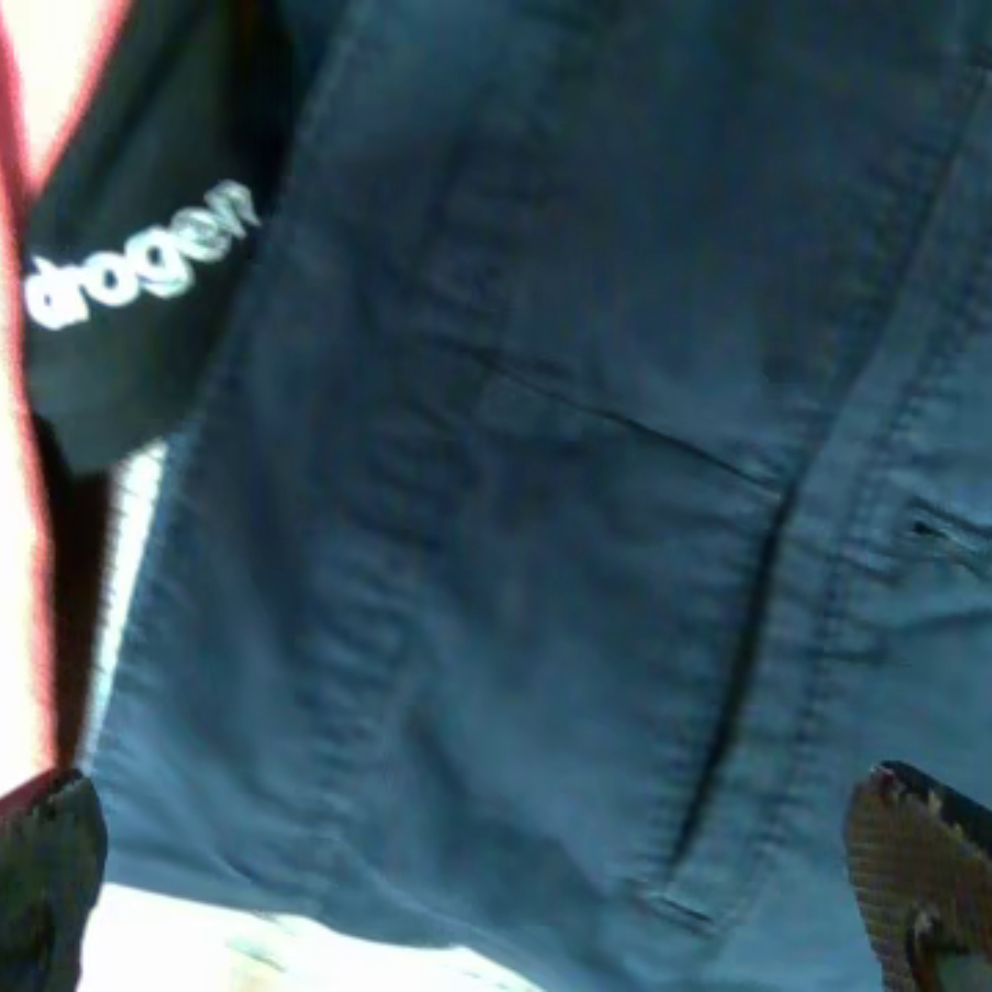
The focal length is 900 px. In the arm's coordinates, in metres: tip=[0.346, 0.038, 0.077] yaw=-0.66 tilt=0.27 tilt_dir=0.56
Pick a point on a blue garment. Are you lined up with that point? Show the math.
Blue garment: pixel (767, 458)
Spot straight below the gripper: (434, 578)
Gap right in the image ≈ 0.065 m
Gap up in the image ≈ 0.025 m
Image right, in the arm's axes = (cos(yaw), sin(yaw)) = (cos(-0.66), sin(-0.66)) = (0.790, -0.613)
Image up, in the arm's axes = (-sin(yaw), cos(yaw)) = (0.613, 0.790)
Move = gap right · image right + gap up · image up = 0.065 · (0.790, -0.613) + 0.025 · (0.613, 0.790) = (0.067, -0.020) m
New position = tip + move = (0.346, 0.038) + (0.067, -0.020) = (0.413, 0.018) m
Distance to move = √(0.067² + (-0.020)²) = 0.070 m
Lined up (within 0.02 m)? 0.070 ≥ 0.02, so no
